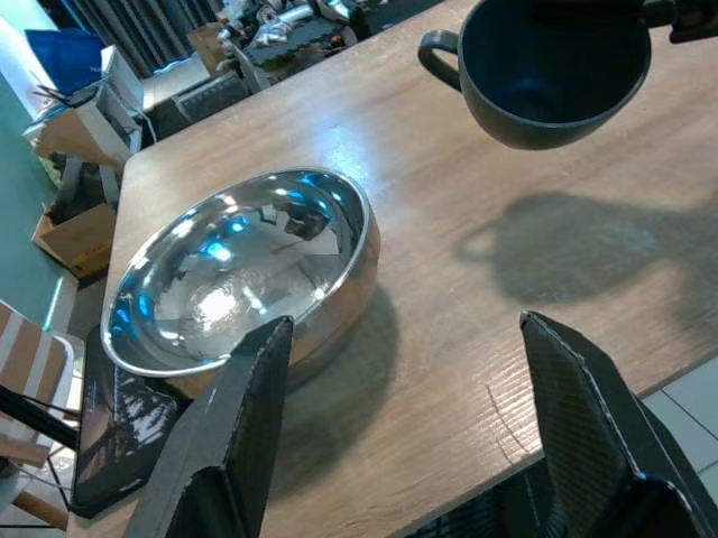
the bowl at column 242, row 270–pixel column 245, row 121 distance ... 40 centimeters
nearest to cam (pixel column 611, row 315|the bowl at column 242, row 270) ... pixel column 611, row 315
3D dist pixel column 669, row 90 to pixel column 219, row 406 ... 45 centimeters
sensor-to-pixel column 193, row 145 distance ... 65 centimeters
pixel column 189, row 144 depth estimate ... 66 centimeters
lens-to-pixel column 219, row 406 distance ... 7 centimeters
